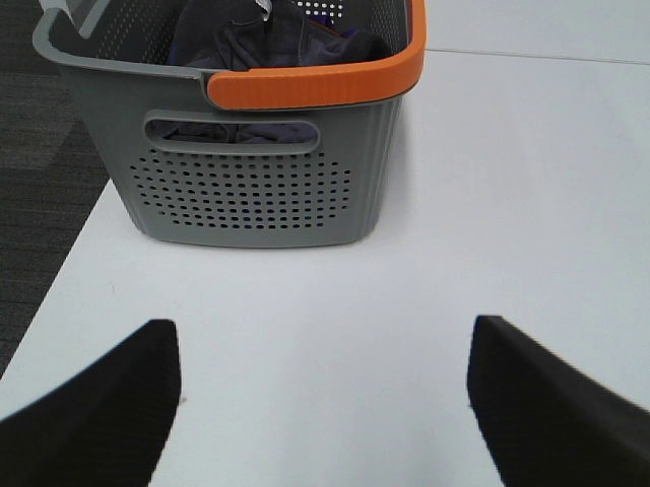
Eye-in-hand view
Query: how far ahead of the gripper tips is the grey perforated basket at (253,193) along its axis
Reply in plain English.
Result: In the pointing direction, the distance still to close between the jaws and the grey perforated basket at (253,193) is 275 mm.
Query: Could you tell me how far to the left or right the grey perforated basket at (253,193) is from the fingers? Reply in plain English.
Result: To line the gripper up with the grey perforated basket at (253,193), it needs to move 51 mm left.
